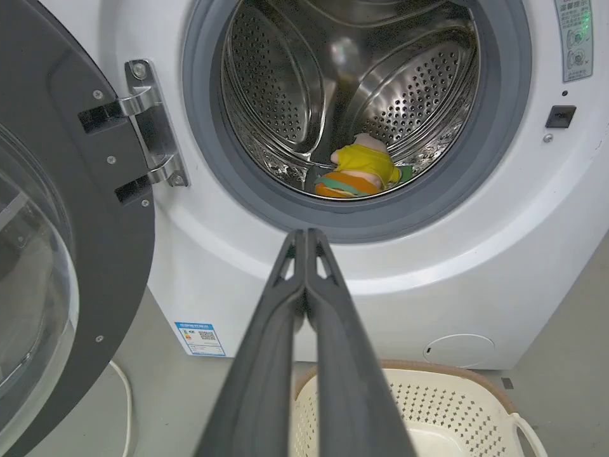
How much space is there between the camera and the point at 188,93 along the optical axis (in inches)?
12.36

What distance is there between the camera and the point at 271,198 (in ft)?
1.358

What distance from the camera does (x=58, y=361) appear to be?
23.7 cm

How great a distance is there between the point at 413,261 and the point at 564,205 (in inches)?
7.14

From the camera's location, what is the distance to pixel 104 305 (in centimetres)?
33.0

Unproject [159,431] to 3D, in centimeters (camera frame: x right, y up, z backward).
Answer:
(-25.8, -36.0, -54.9)

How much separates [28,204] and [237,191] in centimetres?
19.6

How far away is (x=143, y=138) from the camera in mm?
344

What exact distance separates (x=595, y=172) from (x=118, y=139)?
47.2cm

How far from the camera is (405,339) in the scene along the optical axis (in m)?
0.509

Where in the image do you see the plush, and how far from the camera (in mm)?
(361, 170), 546 mm

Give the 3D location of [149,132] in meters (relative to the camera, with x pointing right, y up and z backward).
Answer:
(-0.172, 0.106, -0.340)

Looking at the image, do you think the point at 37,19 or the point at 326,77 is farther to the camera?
the point at 326,77

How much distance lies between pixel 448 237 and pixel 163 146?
0.363 m

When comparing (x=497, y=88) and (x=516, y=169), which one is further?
(x=516, y=169)

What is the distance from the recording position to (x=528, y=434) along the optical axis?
349 mm

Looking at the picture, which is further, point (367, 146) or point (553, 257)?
point (367, 146)

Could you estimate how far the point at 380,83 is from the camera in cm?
62.2
